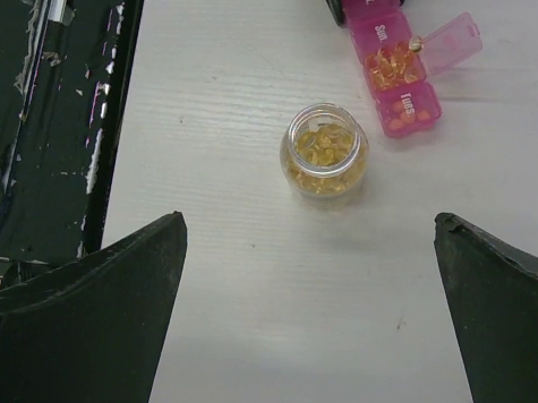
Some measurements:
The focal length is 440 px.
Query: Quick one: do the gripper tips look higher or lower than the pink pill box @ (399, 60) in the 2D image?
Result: lower
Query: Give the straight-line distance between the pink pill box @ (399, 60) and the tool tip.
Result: about 19 centimetres
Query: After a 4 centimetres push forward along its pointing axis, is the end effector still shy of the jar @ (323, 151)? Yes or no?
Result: yes
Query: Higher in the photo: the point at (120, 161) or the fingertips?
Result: the point at (120, 161)
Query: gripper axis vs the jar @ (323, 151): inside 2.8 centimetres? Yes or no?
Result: no
